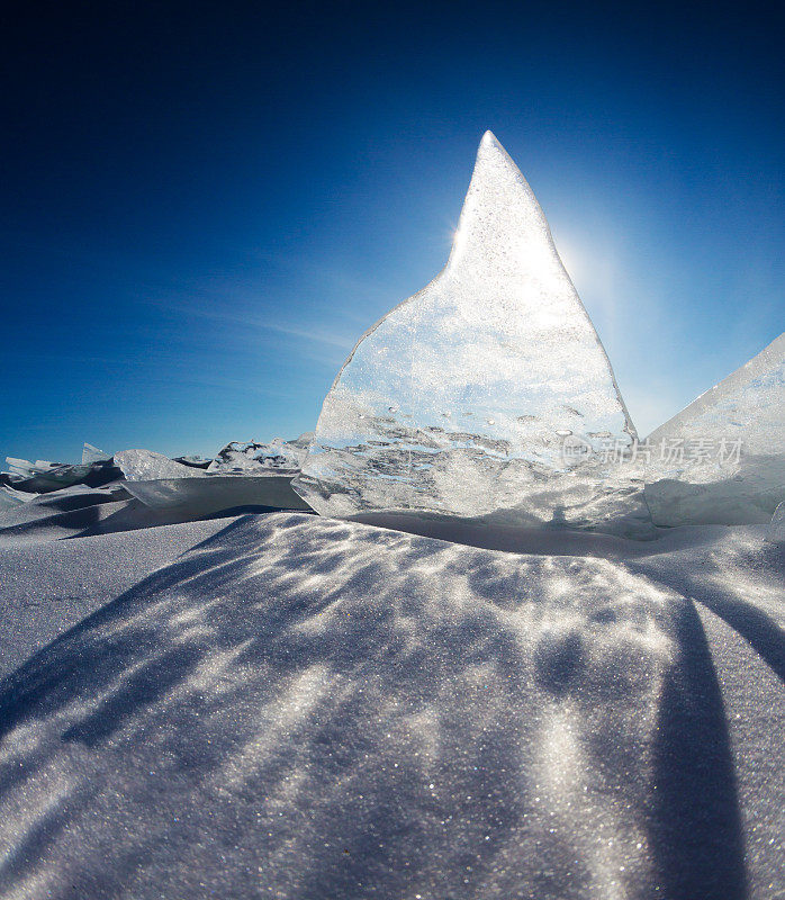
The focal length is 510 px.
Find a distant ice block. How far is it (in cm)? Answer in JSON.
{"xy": [480, 388], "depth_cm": 109.5}
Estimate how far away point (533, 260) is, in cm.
107.9
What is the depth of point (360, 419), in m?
1.165
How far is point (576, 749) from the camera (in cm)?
54.0
